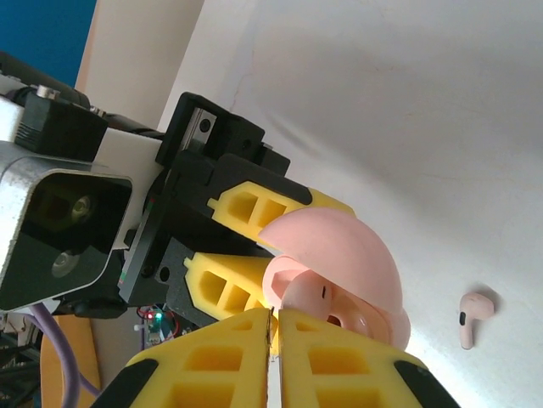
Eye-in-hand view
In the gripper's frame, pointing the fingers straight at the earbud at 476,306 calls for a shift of 115 mm to the right and 63 mm down.
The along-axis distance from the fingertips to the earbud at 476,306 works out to 73 mm.
